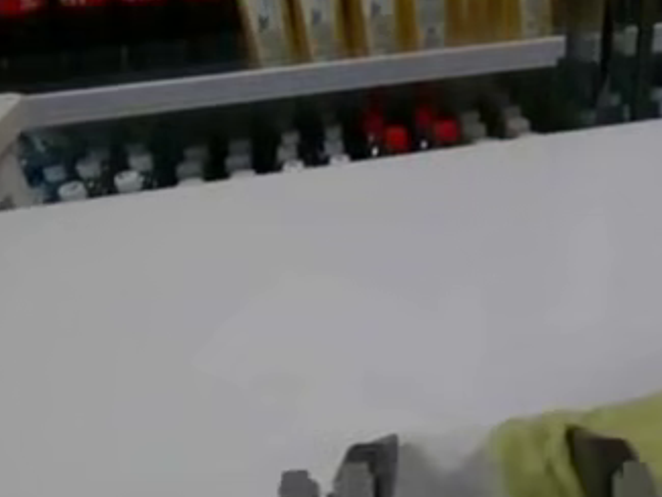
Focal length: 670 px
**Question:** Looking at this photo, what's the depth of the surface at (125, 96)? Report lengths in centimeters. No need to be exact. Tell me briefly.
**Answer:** Measured from the camera, the surface at (125, 96) is 89cm away.

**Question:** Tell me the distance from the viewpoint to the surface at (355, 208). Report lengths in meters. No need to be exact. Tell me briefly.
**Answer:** The range from the camera to the surface at (355, 208) is 0.39m.

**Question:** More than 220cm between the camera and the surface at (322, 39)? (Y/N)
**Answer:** N

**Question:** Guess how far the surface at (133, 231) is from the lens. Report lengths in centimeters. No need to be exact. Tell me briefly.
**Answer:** The surface at (133, 231) is at a depth of 40cm.

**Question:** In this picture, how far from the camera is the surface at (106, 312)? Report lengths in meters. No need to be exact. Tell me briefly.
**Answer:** The camera sees the surface at (106, 312) at a depth of 0.33m.

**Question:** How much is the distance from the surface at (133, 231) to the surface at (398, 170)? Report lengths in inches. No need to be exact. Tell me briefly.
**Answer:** Between the surface at (133, 231) and the surface at (398, 170), the distance is 6in.

